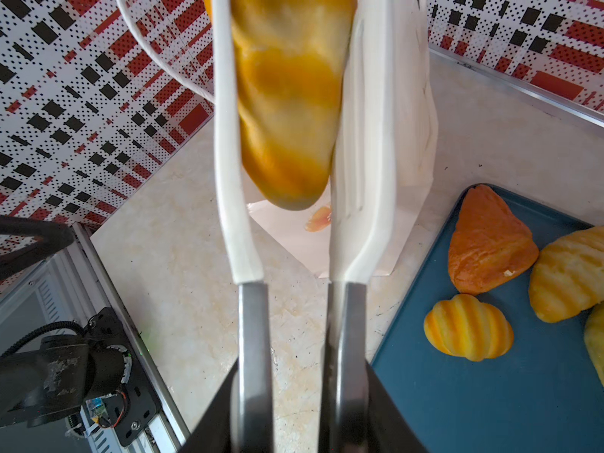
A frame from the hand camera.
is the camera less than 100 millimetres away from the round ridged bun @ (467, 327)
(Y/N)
N.
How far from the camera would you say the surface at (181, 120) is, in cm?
57.4 centimetres.
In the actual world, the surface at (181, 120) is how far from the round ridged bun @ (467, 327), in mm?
636 millimetres.
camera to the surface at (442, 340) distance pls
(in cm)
31.0 centimetres.
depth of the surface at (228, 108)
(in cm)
6.0 centimetres.
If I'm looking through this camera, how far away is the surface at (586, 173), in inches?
14.4 inches.
